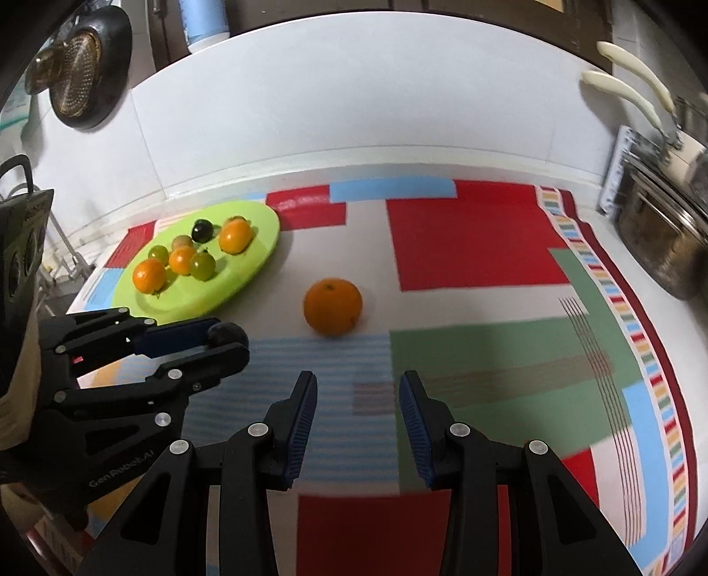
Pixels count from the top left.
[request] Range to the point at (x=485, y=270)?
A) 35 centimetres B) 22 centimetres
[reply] B
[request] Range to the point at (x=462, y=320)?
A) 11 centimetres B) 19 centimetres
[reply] B
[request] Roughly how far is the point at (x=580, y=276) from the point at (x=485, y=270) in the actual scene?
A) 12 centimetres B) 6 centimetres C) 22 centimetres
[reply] A
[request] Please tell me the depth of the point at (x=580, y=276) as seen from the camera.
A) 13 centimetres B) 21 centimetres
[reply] B
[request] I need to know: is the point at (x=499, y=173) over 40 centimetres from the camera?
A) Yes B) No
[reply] B
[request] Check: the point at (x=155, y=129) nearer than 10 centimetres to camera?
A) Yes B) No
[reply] B
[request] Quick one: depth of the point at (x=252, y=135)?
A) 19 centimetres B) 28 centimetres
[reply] B
